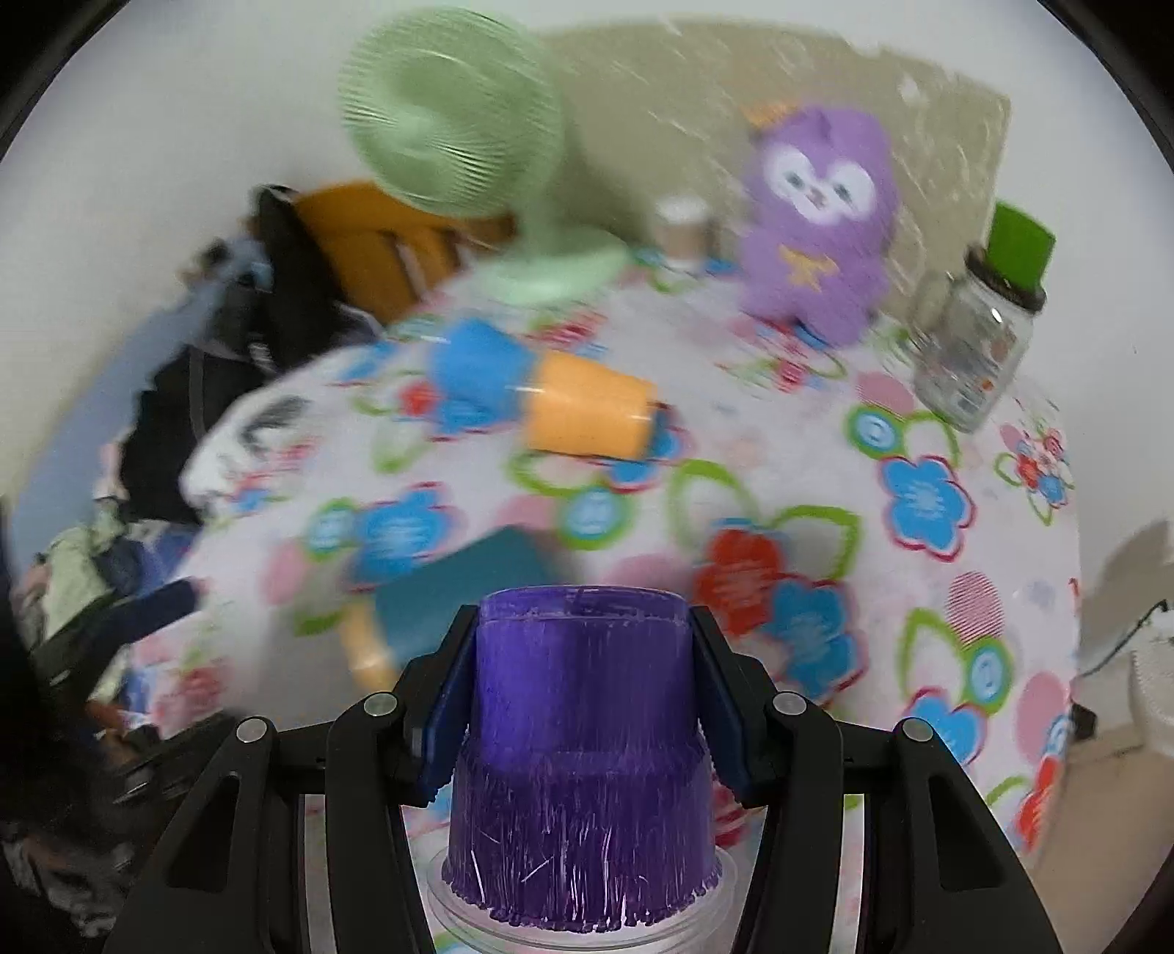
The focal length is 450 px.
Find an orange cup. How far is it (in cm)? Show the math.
Position in the image: (585, 409)
Opposite edges: (521, 397), (654, 414)
Size in the image = sqrt((654 - 521)**2 + (414 - 397)**2) = 134 px
Real size ~ 7.9 cm
Depth = focal length * real size / size in the image = 450 * 7.9 / 134 = 26.5 cm
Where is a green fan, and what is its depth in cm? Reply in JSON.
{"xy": [495, 124], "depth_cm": 24.6}
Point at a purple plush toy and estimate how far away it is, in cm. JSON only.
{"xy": [821, 187], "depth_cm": 25.7}
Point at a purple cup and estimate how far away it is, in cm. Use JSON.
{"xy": [580, 780], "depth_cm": 7.3}
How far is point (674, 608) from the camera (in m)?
0.095
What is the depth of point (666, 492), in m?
0.284
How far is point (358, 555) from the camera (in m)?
0.292
